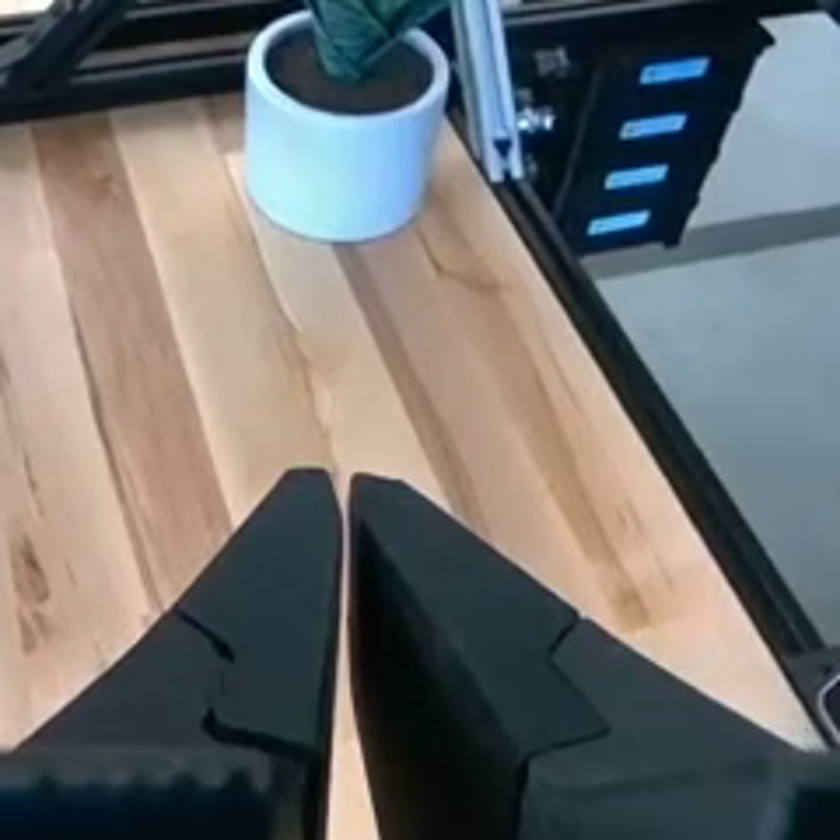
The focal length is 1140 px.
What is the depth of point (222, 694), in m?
0.064
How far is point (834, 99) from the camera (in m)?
2.219
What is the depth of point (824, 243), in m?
1.932
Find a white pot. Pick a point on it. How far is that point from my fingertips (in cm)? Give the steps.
Where the fingertips would meet: at (362, 530), depth: about 11.0 cm
White pot: at (337, 166), depth: about 54.3 cm
Forward = object depth - fingertip depth = 54.3 - 11.0 = 43.3 cm
Right of the fingertips: about 2.8 cm
Down from the fingertips: about -9.8 cm
Total distance = sqrt(forward^2 + right^2 + down^2) = sqrt(43.3^2 + 2.8^2 + (-9.8)^2) = 44.5 cm
